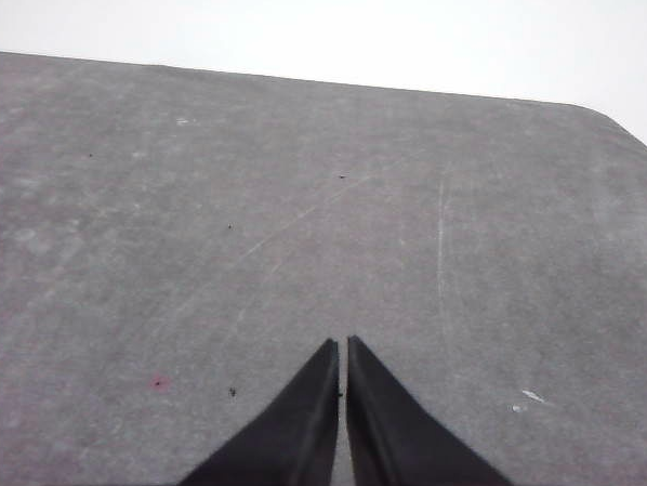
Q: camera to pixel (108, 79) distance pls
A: 619 mm
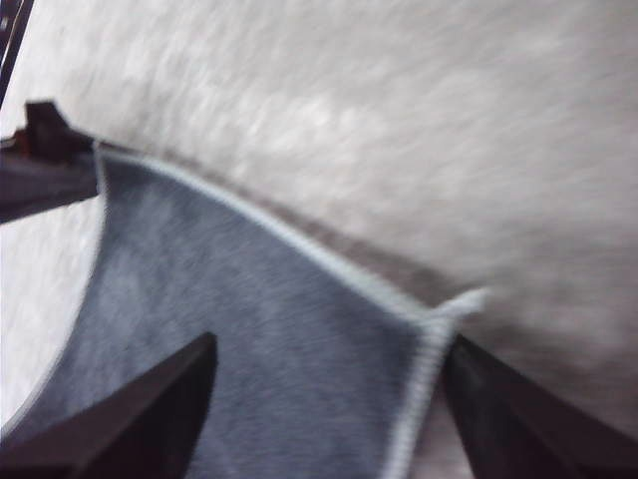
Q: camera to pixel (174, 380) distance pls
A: 95 mm
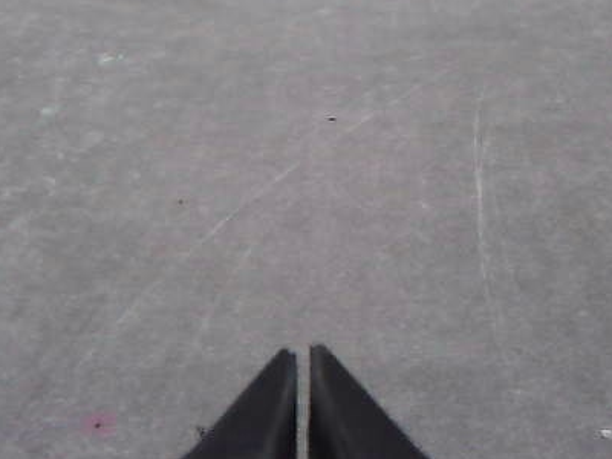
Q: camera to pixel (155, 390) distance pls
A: 264 mm
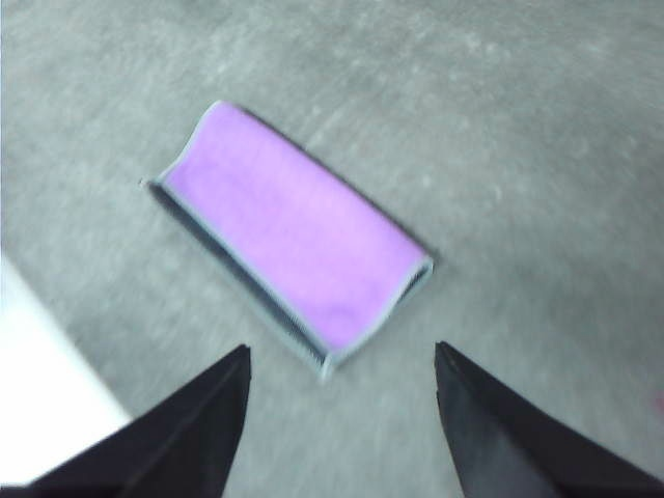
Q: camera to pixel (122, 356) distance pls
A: 405 mm
